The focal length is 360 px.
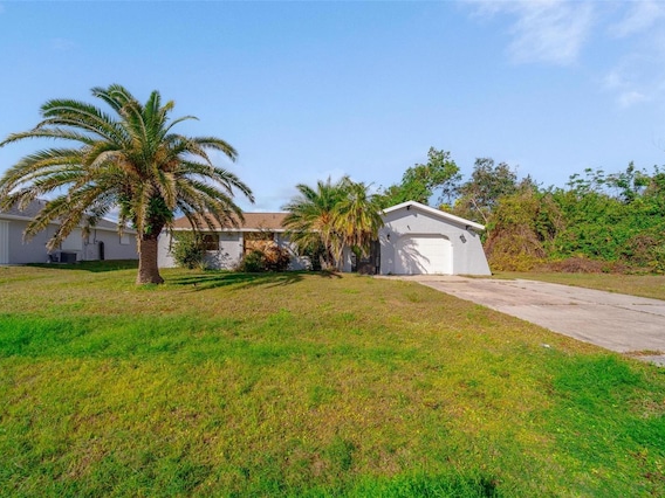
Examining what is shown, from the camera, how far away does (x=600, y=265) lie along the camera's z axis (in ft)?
67.3

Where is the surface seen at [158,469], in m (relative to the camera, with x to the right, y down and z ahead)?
(-1.38, 1.75, 2.80)

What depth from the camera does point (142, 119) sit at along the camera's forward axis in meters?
9.73

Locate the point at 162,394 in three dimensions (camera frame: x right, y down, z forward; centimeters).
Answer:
(-186, 159, 385)

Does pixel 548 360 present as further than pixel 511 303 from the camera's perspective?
No

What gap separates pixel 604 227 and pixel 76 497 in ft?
83.7

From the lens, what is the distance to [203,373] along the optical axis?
4356 mm

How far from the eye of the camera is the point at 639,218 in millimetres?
20751

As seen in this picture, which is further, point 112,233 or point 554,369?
point 112,233

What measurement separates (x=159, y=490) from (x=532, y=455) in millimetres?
3015

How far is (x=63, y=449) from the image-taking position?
2.99 m

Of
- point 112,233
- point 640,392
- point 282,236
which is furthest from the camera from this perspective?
point 112,233

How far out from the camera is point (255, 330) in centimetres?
609

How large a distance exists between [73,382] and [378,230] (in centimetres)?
1524

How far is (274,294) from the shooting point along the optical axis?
393 inches

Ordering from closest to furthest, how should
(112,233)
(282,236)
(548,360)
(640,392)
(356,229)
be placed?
(640,392) < (548,360) < (356,229) < (282,236) < (112,233)

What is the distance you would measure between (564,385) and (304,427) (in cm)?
320

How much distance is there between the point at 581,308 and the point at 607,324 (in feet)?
6.42

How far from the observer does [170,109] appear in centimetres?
1044

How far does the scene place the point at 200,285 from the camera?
11187 millimetres

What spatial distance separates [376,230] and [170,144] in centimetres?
917

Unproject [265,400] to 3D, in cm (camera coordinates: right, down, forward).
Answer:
(-72, 162, 381)
